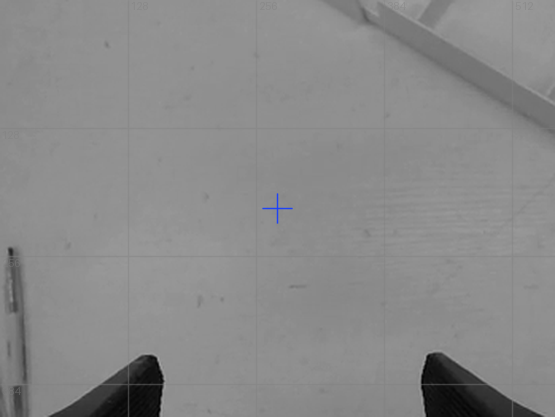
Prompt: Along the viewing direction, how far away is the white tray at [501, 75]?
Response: Close to 31.8 cm.

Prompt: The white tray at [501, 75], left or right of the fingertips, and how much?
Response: Approximately 10.5 cm right.

